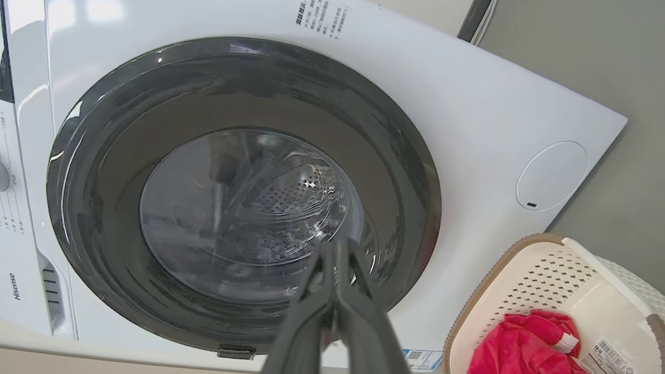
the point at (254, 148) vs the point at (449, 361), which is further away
point at (449, 361)
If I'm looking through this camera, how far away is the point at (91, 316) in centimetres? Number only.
51
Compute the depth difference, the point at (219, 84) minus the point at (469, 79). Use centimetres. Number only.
-5
